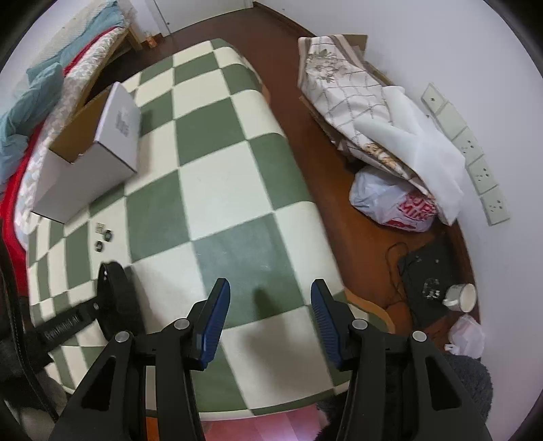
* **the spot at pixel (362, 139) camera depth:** 44.5cm
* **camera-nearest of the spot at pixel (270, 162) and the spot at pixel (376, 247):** The spot at pixel (270, 162)
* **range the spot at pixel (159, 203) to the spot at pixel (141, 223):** 2.9cm
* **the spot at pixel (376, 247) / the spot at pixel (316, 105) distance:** 46.0cm
